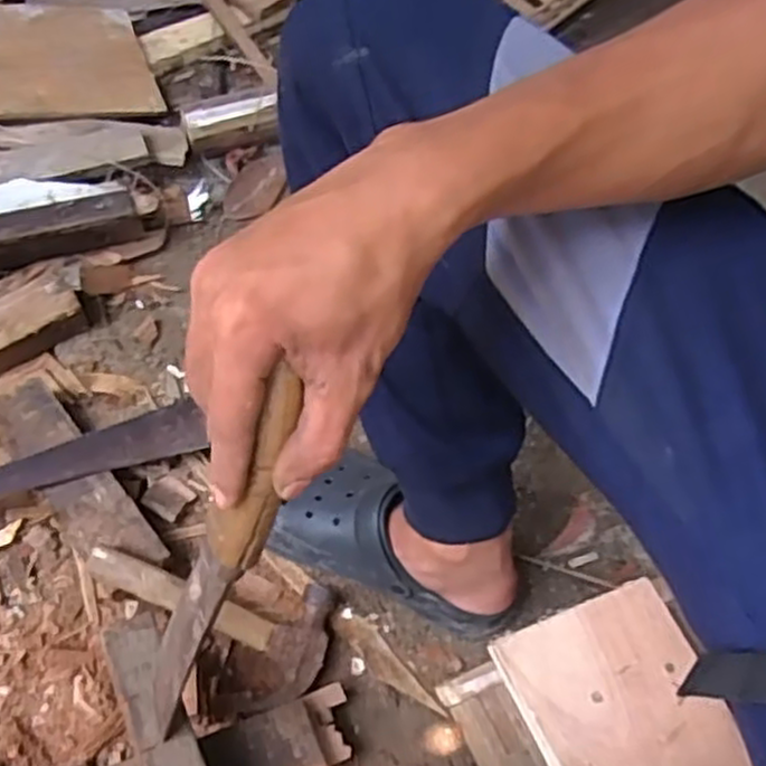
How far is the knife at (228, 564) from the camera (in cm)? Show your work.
Edge pixels: (299, 380), (156, 719)
Real size across the view ≈ 19.6 cm
Apparent size = √((299 − 156)² + (719 − 380)²) = 368 px
Focal length ≈ 820 px
Distance = focal length × real size / apparent size = 820 × 19.6 / 368 = 43.7 cm
